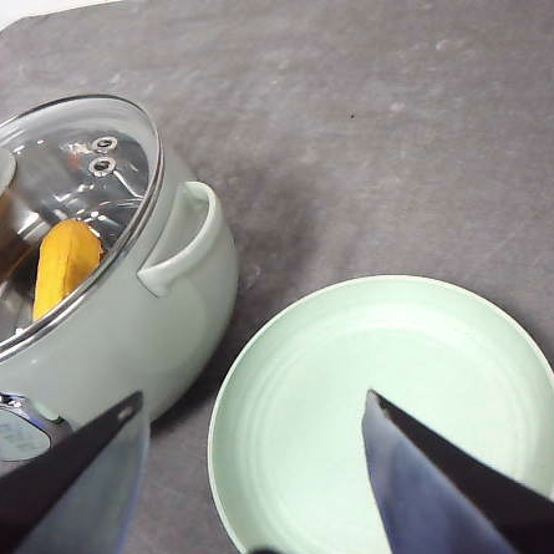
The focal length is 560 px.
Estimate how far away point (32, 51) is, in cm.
91.5
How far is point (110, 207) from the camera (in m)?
0.445
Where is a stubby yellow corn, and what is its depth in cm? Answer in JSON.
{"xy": [66, 264], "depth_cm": 40.9}
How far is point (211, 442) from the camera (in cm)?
34.4
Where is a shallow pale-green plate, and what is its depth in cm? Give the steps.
Pixel: (471, 374)
Opposite edges: (226, 527), (528, 335)
Size in pixels = √((528 - 226)² + (527 - 335)²) = 358 px
Real size ≈ 19.8 cm
Depth = focal length × real size / size in pixels = 560 × 19.8 / 358 = 31.0 cm
